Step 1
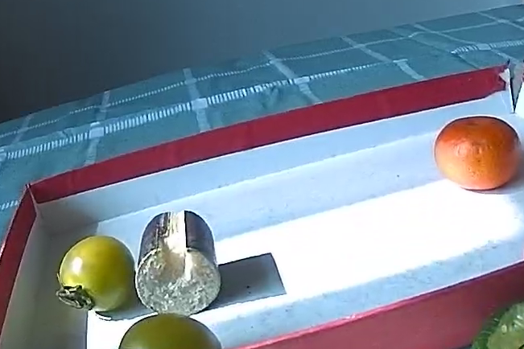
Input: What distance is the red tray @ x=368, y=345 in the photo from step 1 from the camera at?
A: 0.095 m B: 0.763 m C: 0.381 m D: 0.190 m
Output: D
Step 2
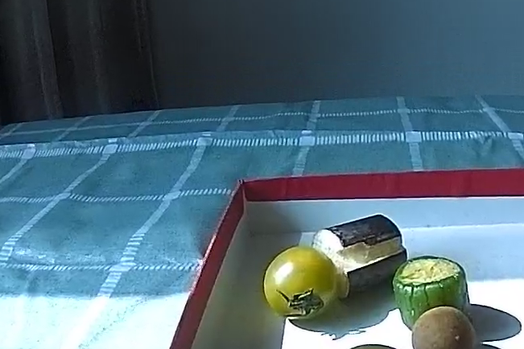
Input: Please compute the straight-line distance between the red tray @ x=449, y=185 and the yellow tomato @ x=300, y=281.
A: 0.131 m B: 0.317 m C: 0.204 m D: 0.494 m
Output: A
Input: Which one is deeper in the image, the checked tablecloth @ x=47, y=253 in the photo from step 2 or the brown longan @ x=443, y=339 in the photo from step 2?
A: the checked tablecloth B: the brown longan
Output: A
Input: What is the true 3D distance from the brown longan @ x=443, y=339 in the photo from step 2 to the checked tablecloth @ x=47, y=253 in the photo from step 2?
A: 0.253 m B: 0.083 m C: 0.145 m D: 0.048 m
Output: A
